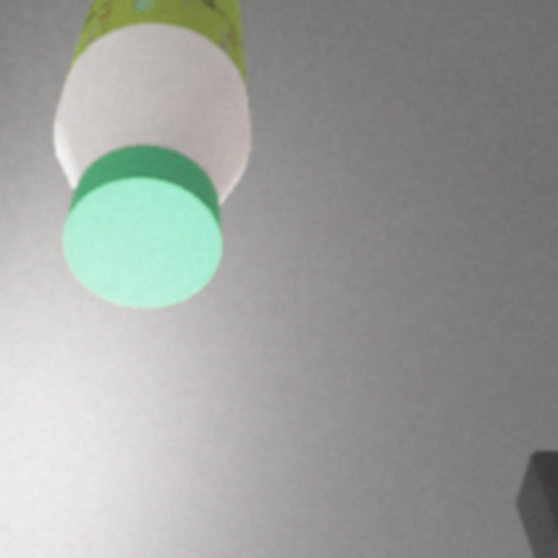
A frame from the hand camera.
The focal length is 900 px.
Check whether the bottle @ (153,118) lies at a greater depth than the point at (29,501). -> no
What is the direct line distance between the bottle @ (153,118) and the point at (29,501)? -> approximately 0.296 meters
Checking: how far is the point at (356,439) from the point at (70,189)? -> approximately 0.177 meters
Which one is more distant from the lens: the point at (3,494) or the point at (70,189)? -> the point at (3,494)
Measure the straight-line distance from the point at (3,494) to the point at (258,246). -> approximately 0.182 meters
